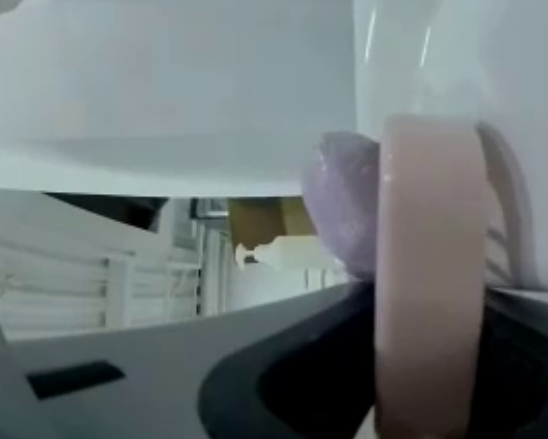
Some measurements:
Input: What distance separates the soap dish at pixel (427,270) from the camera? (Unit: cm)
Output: 7.5 cm
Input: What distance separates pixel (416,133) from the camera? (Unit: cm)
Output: 7.8 cm
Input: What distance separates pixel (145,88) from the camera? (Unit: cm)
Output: 33.2 cm
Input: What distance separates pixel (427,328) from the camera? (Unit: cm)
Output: 7.7 cm
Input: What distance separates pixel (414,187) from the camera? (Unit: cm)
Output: 7.6 cm
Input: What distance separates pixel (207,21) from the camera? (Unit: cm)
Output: 33.0 cm
